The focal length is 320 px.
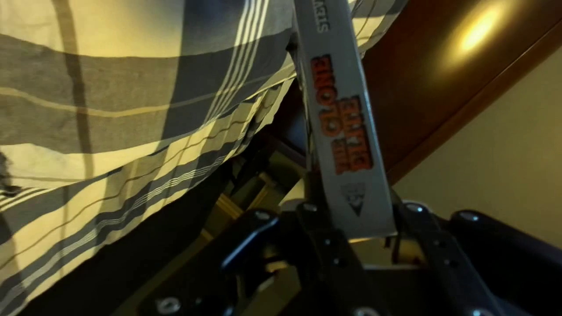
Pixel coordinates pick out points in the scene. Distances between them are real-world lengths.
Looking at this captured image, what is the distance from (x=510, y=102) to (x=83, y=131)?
1.50 meters

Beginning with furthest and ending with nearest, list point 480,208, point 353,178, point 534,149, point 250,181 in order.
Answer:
1. point 250,181
2. point 480,208
3. point 534,149
4. point 353,178

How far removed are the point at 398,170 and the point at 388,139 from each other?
193 mm

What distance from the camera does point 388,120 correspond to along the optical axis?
1403 mm

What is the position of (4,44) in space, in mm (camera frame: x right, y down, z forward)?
(-183, -75, 212)

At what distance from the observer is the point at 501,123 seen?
1364 mm

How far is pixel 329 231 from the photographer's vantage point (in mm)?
104

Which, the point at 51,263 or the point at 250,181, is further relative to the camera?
the point at 250,181

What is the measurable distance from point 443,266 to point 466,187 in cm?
173.6

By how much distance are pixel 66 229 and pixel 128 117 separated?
0.42 m

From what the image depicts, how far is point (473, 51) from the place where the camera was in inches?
45.91

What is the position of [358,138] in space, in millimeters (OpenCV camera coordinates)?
(33, -9, 140)

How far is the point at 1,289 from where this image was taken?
57.2 centimetres

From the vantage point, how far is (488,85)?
1.27m

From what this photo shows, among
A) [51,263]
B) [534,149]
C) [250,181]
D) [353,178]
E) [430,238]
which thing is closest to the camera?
[430,238]

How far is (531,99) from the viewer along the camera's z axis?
1.27 meters

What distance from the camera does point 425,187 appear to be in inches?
65.63

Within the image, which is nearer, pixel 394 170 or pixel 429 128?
pixel 429 128

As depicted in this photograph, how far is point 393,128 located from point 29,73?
1375 mm

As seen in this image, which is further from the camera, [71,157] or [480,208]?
[480,208]

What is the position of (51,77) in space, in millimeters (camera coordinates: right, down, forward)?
(-179, -63, 249)

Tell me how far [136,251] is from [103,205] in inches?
29.21

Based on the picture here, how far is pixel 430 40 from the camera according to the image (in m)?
1.14
